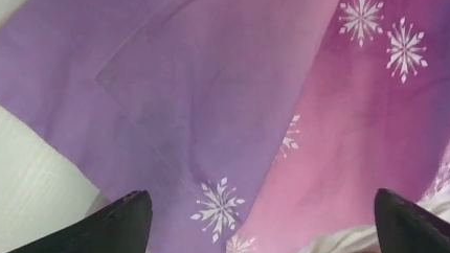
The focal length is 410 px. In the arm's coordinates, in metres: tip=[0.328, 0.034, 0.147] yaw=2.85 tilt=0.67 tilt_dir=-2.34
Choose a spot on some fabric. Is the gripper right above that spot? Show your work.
Fabric: pixel (335, 56)
Where the gripper would land: (199, 128)
Offset right in the image ~ 0.096 m
Offset up in the image ~ 0.039 m
Image right, in the arm's axes = (cos(yaw), sin(yaw)) = (cos(2.85), sin(2.85)) = (-0.958, 0.287)
Image up, in the arm's axes = (-sin(yaw), cos(yaw)) = (-0.287, -0.958)
Move = offset right * image right + offset up * image up = 0.096 * (-0.958, 0.287) + 0.039 * (-0.287, -0.958) = (-0.103, -0.010) m
Target = tip + move = (0.328, 0.034) + (-0.103, -0.010) = (0.225, 0.024) m
Distance to move = sqrt((-0.103)**2 + (-0.010)**2) = 0.103 m
Lined up (within 0.02 m)? 0.103 >= 0.02, so no
